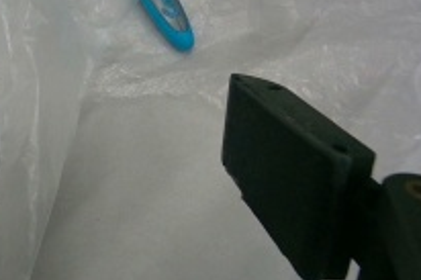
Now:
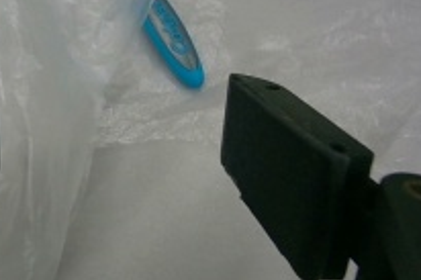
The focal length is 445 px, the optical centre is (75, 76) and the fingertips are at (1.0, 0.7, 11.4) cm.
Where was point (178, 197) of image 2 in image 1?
[169, 150]
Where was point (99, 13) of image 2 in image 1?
out of view
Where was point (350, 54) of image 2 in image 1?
[331, 20]
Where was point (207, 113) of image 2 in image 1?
[196, 73]
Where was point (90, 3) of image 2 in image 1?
out of view
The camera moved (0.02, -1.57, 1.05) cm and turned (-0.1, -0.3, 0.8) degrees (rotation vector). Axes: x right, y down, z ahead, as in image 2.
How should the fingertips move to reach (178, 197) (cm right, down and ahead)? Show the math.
In image 1: (169, 150)
Lens distortion: small
With the camera's turn undone = (169, 150) rotated by (0.1, 0.3, -0.8) degrees = (172, 148)
Parallax in y = 148 - 197 = -49 px
Pixels from centre = 148 - 76 = 72 px
Depth = (focal length · move down - pixels from centre · move ahead) / parallax = (445 · (-1.57) - 72 · 1.05) / (-49) = (-698.65 - 75.6) / (-49) = -774.25 / (-49) = 15.8 cm
Right of the camera = (x - centre x) · depth / focal length = (178 - 75) · 15.8 / 445 = 3.7 cm
Down from the camera = (y - centre y) · depth / focal length = (197 - 76) · 15.8 / 445 = 4.3 cm
Offset = (right, down, depth) - fingertips = (3.7, 4.3, 15.8) - (1.0, 0.7, 11.4) = (2.7, 3.6, 4.4) cm
Between the fingers? no
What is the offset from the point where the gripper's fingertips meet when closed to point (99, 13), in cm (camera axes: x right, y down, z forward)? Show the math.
In image 1: out of view, so can't triangulate
Depth by eye ≈ 17.5 cm
Right of the camera = (x - centre x) · depth / focal length = (99 - 75) · 17.5 / 445 = 0.9 cm
Down from the camera = (y - centre y) · depth / focal length = (13 - 76) · 17.5 / 445 = -2.5 cm
Offset = (right, down, depth) - fingertips = (0.9, -2.5, 17.5) - (1.0, 0.7, 11.4) = (-0.1, -3.2, 6.1) cm
Between the fingers? no
